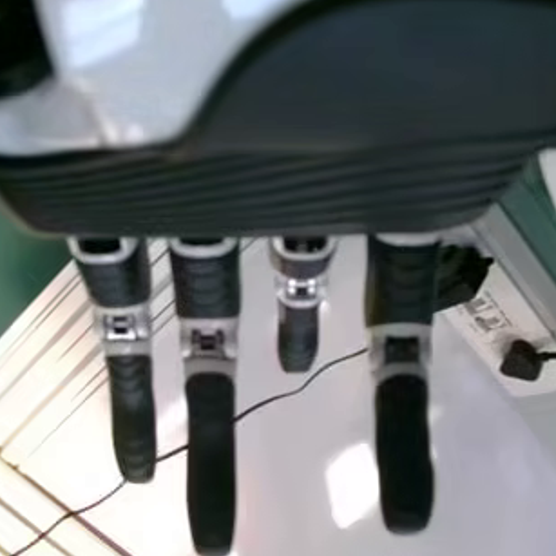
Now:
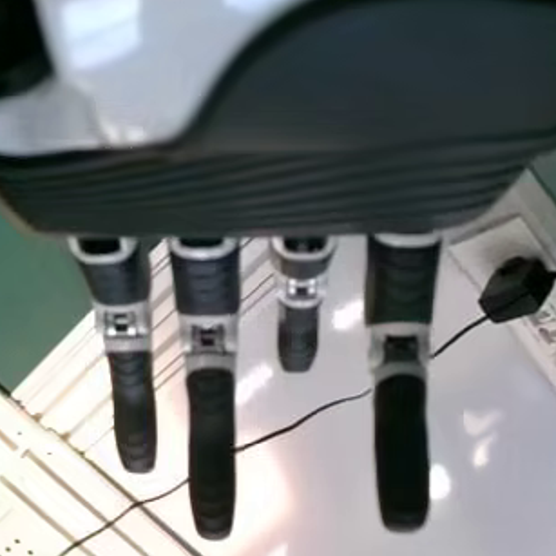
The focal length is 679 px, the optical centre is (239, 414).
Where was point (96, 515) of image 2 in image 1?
[30, 527]
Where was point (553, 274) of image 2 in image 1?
[487, 260]
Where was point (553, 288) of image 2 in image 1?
[487, 275]
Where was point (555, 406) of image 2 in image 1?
[496, 395]
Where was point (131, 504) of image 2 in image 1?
[64, 514]
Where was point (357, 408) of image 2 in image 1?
[295, 406]
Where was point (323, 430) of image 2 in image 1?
[261, 430]
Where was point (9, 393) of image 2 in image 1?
out of view
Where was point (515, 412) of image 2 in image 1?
[455, 403]
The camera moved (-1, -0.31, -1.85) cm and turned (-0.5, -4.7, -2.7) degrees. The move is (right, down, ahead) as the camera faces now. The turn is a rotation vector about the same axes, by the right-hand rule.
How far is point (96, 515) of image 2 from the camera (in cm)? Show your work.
Same point in image 1: (30, 527)
Lens distortion: too large to triangulate
Estimated depth: about 82.5 cm
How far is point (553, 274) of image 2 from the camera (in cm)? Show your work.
Same point in image 1: (487, 260)
Lens distortion: too large to triangulate
Estimated depth: about 53.9 cm
